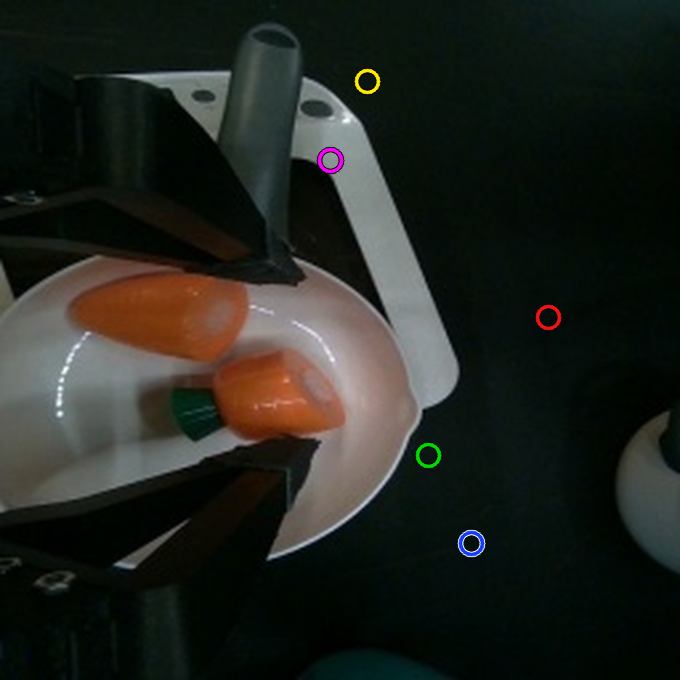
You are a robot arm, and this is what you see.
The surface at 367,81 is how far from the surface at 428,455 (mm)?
Looks like 213 mm.
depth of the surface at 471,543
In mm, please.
231 mm or so.
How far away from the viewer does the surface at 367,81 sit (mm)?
The depth is 237 mm.
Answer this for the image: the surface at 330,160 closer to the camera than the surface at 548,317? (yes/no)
Yes
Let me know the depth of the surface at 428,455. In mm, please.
It's about 228 mm away.
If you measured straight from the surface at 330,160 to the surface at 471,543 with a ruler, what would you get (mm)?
It's about 210 mm.
